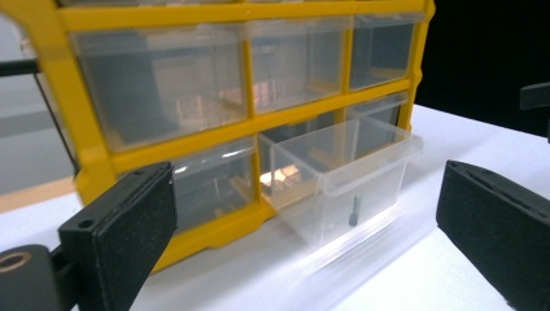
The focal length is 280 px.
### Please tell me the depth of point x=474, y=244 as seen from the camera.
7.9 centimeters

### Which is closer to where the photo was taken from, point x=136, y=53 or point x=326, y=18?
point x=136, y=53

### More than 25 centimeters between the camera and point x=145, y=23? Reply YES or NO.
NO

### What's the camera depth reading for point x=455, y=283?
23.9 centimeters

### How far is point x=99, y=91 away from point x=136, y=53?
3.5 centimeters

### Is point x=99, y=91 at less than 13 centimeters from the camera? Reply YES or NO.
NO

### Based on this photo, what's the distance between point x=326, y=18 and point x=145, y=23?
15.9 centimeters

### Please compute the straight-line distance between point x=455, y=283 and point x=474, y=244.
20.6 centimeters

